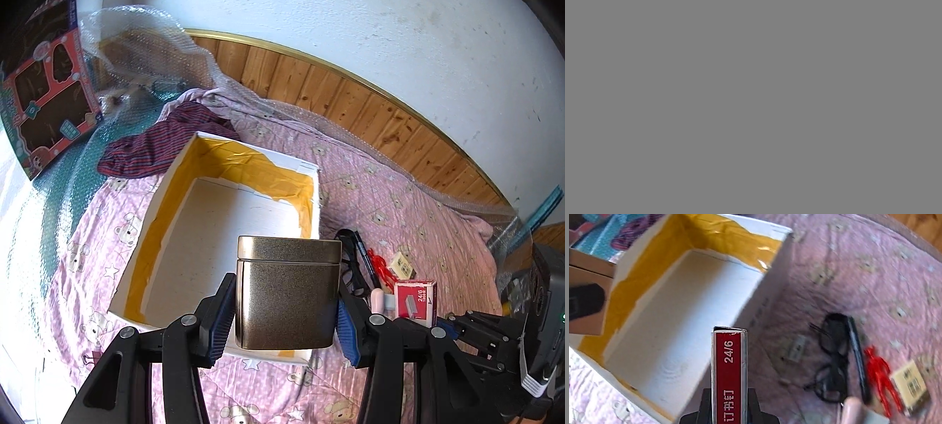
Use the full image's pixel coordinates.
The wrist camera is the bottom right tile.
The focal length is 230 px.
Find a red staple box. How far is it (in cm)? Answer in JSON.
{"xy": [730, 388], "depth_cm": 9.3}
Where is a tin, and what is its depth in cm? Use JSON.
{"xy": [577, 271], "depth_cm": 11.2}
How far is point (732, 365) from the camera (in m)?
0.093
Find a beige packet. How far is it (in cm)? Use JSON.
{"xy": [911, 388], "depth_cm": 26.1}
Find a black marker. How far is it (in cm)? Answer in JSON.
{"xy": [857, 358], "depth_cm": 30.5}
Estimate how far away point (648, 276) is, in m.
0.399
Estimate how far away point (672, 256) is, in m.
0.435
